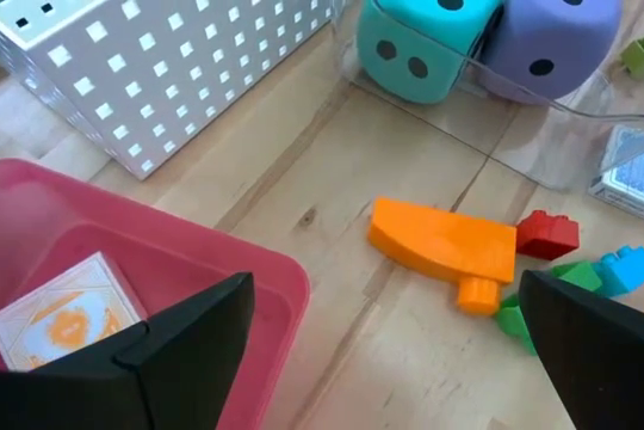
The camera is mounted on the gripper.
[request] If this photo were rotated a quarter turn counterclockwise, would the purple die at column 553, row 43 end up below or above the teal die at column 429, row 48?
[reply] Above.
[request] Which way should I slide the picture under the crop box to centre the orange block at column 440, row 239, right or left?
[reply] Left.
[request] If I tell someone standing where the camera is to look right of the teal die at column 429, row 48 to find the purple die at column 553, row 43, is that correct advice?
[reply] Yes.
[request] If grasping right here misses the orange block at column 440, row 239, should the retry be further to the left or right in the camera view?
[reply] Right.
